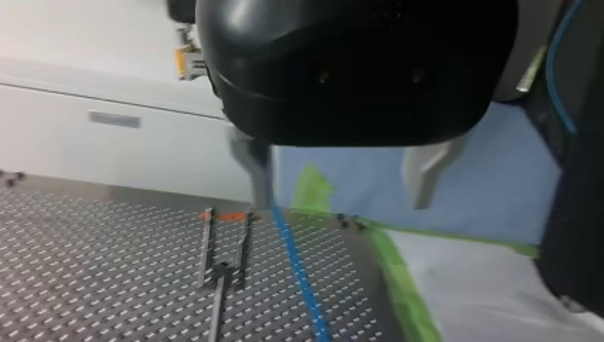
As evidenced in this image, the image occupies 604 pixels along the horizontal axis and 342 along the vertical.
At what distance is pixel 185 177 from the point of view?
1165mm

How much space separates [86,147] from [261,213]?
65.8 centimetres

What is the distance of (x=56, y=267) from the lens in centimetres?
46.5

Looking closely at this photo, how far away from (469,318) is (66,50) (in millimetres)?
1276

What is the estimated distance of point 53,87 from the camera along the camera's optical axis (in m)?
1.061

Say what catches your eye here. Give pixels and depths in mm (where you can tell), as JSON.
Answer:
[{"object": "forked clip", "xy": [222, 270], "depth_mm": 305}, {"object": "cable", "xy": [304, 285]}]

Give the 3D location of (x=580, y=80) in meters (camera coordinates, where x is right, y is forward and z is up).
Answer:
(0.632, 1.003, 0.241)

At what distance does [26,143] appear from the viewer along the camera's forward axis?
108.5 cm

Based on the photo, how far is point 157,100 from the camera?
3.716 feet

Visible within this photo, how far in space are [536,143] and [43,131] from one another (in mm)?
1217

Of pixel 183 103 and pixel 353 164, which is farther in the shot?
pixel 183 103

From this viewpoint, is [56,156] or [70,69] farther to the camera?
[70,69]

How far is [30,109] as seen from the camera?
1055 mm

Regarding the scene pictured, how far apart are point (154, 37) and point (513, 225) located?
108.2cm

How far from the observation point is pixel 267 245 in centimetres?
59.6

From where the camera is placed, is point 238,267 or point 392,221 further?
point 392,221

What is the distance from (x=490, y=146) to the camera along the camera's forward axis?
3.484ft

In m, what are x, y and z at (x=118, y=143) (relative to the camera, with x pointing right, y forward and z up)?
(-0.481, 1.112, 0.106)
